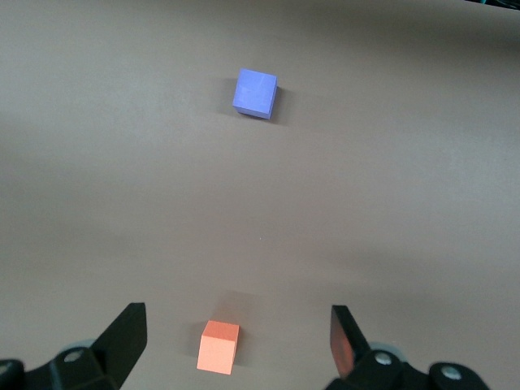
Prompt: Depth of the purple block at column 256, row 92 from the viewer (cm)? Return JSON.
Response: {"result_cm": 49.5}

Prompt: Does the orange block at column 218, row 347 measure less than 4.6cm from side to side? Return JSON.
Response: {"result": false}

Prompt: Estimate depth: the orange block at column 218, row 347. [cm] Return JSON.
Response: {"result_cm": 54.5}

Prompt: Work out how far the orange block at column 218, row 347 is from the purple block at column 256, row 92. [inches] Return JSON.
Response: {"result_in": 17.1}

